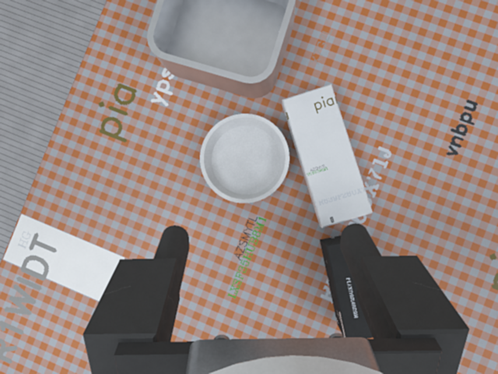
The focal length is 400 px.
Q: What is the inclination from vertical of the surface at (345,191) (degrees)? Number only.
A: 90
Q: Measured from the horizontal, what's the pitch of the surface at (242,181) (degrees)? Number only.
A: 0
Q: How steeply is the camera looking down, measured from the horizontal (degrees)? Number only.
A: 85
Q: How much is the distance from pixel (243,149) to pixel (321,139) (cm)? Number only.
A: 5.3
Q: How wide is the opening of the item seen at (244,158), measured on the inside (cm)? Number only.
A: 5.4
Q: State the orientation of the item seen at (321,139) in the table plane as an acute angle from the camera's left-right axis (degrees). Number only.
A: 73
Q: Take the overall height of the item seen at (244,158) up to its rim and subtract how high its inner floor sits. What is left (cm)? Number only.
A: 1.1
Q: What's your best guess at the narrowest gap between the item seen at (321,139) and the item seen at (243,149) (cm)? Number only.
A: 0.6
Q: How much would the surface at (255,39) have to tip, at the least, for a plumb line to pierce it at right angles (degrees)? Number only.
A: 0
